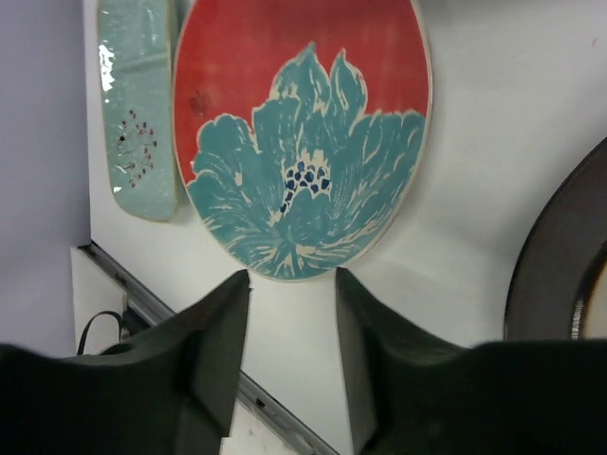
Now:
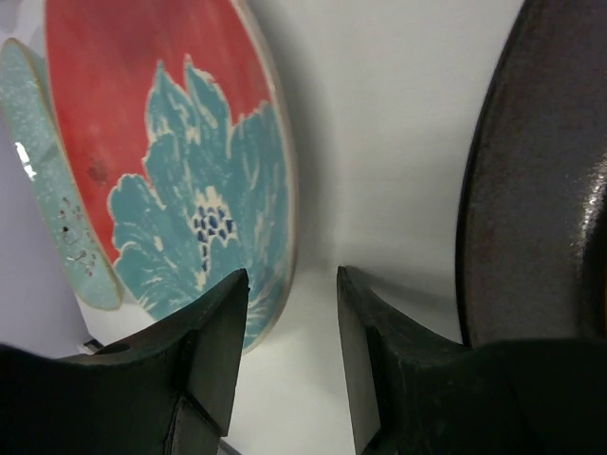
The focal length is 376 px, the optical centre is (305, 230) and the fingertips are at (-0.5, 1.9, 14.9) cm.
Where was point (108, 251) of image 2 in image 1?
[184, 172]
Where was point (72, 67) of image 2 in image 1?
[216, 14]
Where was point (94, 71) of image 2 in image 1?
[236, 25]
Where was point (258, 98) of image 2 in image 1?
[407, 105]
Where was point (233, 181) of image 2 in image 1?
[346, 153]
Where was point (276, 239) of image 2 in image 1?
[377, 204]
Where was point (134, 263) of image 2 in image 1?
[207, 189]
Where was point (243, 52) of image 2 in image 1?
[409, 68]
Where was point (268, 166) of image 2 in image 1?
[390, 153]
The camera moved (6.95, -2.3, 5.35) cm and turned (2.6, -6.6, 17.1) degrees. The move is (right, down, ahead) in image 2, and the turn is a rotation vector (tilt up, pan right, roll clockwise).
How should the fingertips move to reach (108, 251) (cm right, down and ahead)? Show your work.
Same point in image 1: (184, 172)
Lens distortion: small
Without the rotation = (184, 172) rotated by (-2.6, 6.6, -17.1) degrees = (221, 221)
Disparity in x = 221 − 108 = 113 px
Pixels from centre = 221 − 305 = -84 px
Depth = (focal length × move right − pixels from centre × move ahead) / disparity = (376 × 6.95 − (-84) × 5.35) / 113 = (2613.2 − (-449.4)) / 113 = 3062.6 / 113 = 27.1 cm
Right of the camera = (x − centre x) × depth / focal length = (108 − 305) × 27.1 / 376 = -14.2 cm
Down from the camera = (y − centre y) × depth / focal length = (251 − 230) × 27.1 / 376 = 1.5 cm
From the fingertips = (right, down, depth) − fingertips = (-14.2, 1.5, 27.1) − (-0.5, 1.9, 14.9) = (-13.7, -0.4, 12.2) cm
If I closed now, would that point be between the fingertips? no
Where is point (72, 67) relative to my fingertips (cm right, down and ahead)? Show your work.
Same point in image 1: (216, 14)
Lens distortion: small
Without the rotation = (216, 14) rotated by (-2.6, 6.6, -17.1) degrees = (208, 69)
Disparity in x = 208 − 72 = 136 px
Pixels from centre = 208 − 305 = -97 px
Depth = (focal length × move right − pixels from centre × move ahead) / disparity = (376 × 6.95 − (-97) × 5.35) / 136 = (2613.2 − (-518.95)) / 136 = 3132.15 / 136 = 23.0 cm
Right of the camera ≈ -14.5 cm
Down from the camera ≈ -10.1 cm
From the fingertips = (right, down, depth) − fingertips = (-14.5, -10.1, 23.0) − (-0.5, 1.9, 14.9) = (-14.0, -12.0, 8.1) cm
If I closed now, would that point be between the fingertips? no
